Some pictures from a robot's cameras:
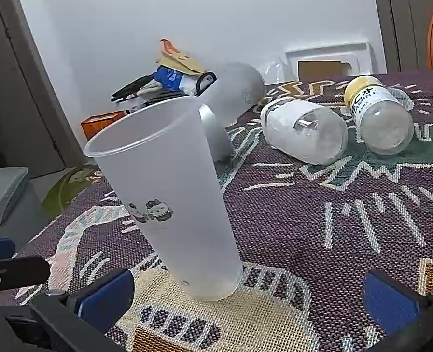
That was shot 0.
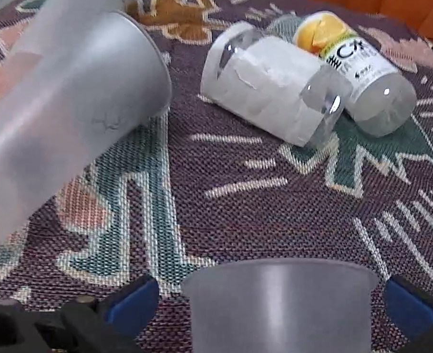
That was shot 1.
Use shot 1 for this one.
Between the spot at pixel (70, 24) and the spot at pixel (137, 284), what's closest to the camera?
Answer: spot at pixel (137, 284)
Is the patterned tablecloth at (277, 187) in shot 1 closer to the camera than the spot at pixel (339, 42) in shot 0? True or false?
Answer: True
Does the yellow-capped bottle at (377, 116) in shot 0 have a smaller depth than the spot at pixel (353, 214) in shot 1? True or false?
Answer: False
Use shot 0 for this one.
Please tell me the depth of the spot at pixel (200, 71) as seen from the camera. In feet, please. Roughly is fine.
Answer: 7
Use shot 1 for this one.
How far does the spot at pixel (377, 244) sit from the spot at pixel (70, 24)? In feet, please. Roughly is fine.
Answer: 1
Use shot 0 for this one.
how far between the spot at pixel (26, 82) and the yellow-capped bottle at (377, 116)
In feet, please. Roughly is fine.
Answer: 9
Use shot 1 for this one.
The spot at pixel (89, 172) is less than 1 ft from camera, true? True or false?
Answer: True
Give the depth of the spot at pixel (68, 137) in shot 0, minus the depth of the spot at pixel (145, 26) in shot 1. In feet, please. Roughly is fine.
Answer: 8
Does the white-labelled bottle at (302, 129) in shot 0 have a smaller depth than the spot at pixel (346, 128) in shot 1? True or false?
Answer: False
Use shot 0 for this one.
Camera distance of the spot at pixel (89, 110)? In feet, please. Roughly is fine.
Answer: 9
